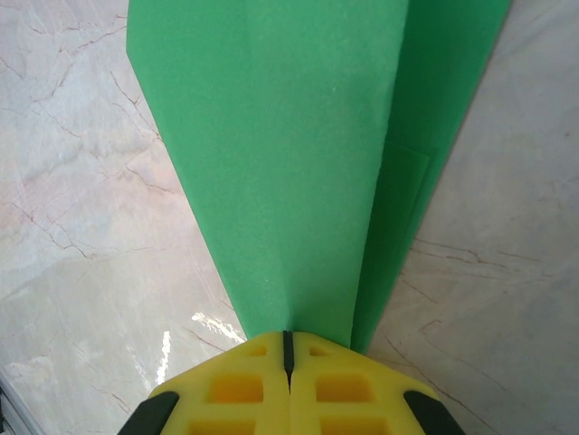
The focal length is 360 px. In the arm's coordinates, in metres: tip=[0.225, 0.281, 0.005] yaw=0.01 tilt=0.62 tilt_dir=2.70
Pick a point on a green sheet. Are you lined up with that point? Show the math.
Green sheet: pixel (268, 94)
Spot straight below the gripper: (295, 349)
Offset right in the picture ≈ -0.004 m
Offset up in the picture ≈ 0.064 m
Picture right, in the arm's axes = (cos(yaw), sin(yaw)) = (cos(0.01), sin(0.01)) = (1.000, 0.010)
Picture up, in the arm's axes = (-sin(yaw), cos(yaw)) = (-0.010, 1.000)
Move = offset right × picture right + offset up × picture up = -0.004 × (1.000, 0.010) + 0.064 × (-0.010, 1.000) = (-0.005, 0.064) m
Target = tip + move = (0.225, 0.281) + (-0.005, 0.064) = (0.220, 0.345) m
Distance to move = √((-0.005)² + 0.064²) = 0.064 m
Lined up (within 0.02 m)? 0.064 ≥ 0.02, so no
